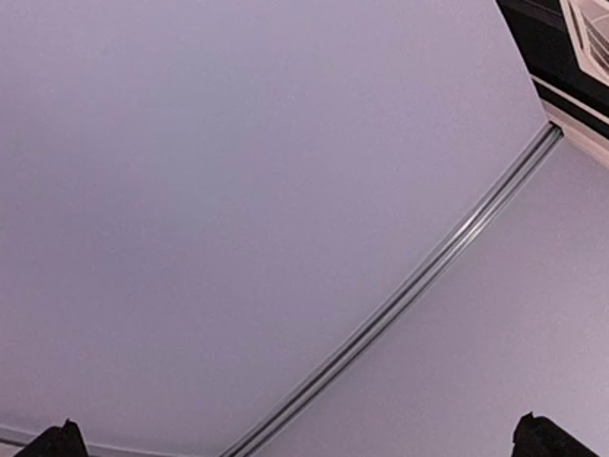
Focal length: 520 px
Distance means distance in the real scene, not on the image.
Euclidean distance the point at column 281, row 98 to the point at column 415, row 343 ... 54 centimeters.
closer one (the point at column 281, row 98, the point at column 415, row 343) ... The point at column 281, row 98.
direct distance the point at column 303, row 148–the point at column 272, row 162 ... 4 centimeters.
